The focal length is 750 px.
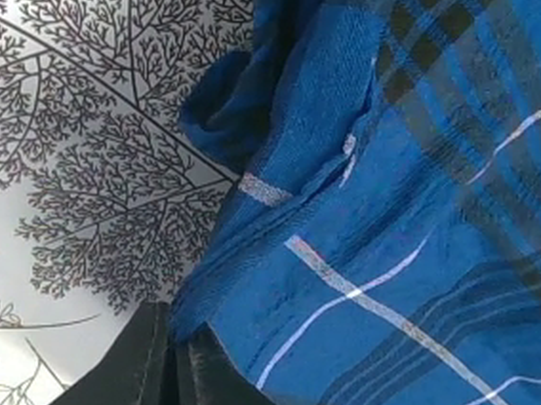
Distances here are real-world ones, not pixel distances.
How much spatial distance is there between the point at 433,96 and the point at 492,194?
45 millimetres

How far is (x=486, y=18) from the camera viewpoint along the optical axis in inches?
7.78

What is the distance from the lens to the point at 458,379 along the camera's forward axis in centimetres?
26.7

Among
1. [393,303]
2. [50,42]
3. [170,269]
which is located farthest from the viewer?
[393,303]

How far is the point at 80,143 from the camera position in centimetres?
18.2

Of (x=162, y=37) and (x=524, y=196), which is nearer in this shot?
(x=162, y=37)

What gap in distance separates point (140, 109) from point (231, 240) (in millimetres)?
52

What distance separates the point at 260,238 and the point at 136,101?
53 millimetres

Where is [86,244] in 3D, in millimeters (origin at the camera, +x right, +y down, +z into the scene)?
(-50, 11, 198)

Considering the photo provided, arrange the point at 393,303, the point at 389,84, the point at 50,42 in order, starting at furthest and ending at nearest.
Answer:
1. the point at 393,303
2. the point at 389,84
3. the point at 50,42

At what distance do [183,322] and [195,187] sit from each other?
8.0 cm

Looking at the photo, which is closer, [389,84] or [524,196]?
[389,84]

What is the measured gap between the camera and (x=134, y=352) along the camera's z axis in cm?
11.1

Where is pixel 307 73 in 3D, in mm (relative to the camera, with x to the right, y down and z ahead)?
(7, -27, 157)

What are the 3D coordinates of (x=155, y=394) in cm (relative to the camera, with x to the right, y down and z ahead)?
(-1.5, 2.5, 9.5)

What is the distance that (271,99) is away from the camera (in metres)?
0.178

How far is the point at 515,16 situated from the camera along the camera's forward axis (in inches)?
7.91

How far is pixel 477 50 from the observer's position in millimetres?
201

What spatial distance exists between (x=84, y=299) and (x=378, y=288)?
0.285ft

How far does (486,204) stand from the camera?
23.1cm

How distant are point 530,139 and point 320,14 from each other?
94mm

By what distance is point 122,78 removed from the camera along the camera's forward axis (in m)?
0.177

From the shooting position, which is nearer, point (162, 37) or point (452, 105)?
point (162, 37)
